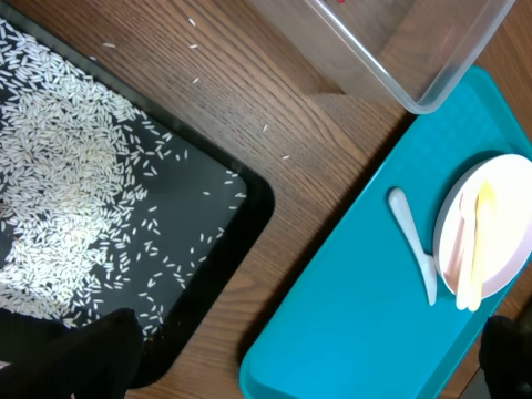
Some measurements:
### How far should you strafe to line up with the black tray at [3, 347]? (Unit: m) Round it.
Left 0.20 metres.

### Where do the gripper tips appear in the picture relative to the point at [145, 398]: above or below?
Above.

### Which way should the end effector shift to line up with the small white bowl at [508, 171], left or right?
Right.

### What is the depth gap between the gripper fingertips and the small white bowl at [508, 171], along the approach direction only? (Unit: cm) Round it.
Approx. 33 centimetres.

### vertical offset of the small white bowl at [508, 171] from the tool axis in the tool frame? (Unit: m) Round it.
Down 0.09 metres.

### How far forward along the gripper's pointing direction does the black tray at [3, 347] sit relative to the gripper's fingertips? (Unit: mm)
Approx. 92 millimetres.

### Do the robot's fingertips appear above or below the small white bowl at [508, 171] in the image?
Below.

